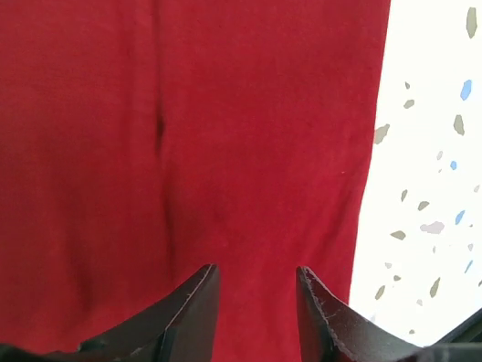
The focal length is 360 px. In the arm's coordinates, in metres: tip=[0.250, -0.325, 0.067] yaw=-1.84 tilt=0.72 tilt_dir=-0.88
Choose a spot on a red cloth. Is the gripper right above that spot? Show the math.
Red cloth: pixel (100, 213)
Spot straight below the gripper: (216, 236)
Offset right in the picture ≈ -0.055 m
Offset up in the picture ≈ 0.019 m
Picture right, in the arm's axes = (cos(yaw), sin(yaw)) = (cos(-1.84), sin(-1.84)) = (-0.266, -0.964)
Picture up, in the arm's axes = (-sin(yaw), cos(yaw)) = (0.964, -0.266)
Move = offset right × picture right + offset up × picture up = -0.055 × (-0.266, -0.964) + 0.019 × (0.964, -0.266) = (0.033, 0.048) m
New position = tip + move = (0.250, -0.325) + (0.033, 0.048) = (0.283, -0.277) m
Length of the move = √(0.033² + 0.048²) = 0.058 m
Lined up (within 0.02 m)? 0.058 ≥ 0.02, so no
